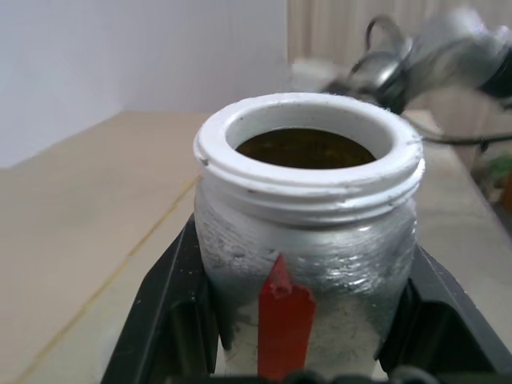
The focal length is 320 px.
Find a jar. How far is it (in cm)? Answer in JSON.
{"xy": [340, 224], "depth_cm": 5.2}
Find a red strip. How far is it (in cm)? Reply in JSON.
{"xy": [274, 362], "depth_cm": 6.3}
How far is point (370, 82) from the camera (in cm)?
28.7
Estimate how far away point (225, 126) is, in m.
0.06
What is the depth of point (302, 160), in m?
0.07
